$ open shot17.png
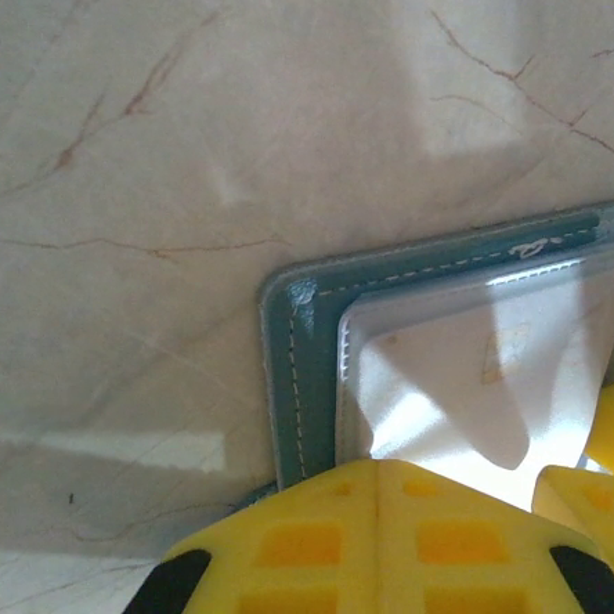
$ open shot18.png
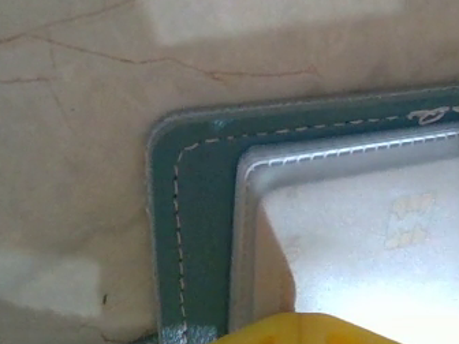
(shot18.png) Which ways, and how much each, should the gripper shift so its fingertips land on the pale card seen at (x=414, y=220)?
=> Right 0.019m, up 0.020m and forward 0.008m
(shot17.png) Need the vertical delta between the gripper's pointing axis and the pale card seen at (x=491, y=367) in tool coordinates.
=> Up 0.018m
